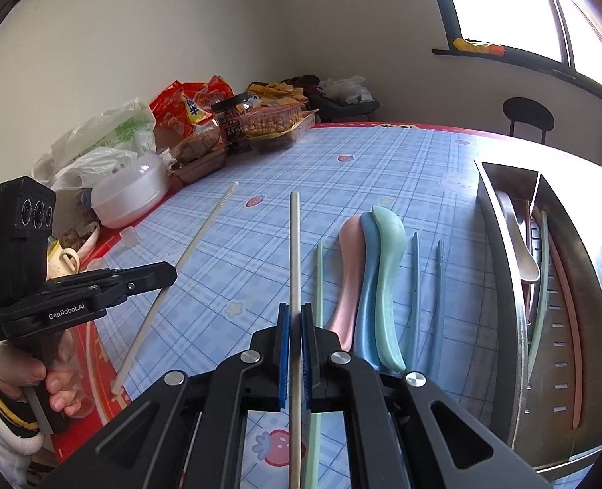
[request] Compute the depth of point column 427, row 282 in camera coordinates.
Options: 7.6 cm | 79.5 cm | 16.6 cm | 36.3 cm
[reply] 16.6 cm
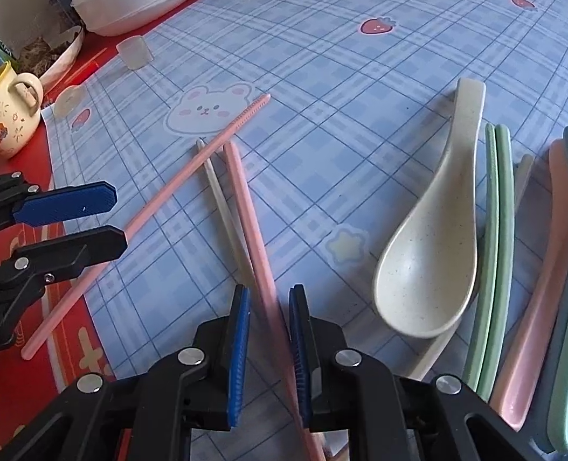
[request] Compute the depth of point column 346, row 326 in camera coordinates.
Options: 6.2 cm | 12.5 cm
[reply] 12.5 cm
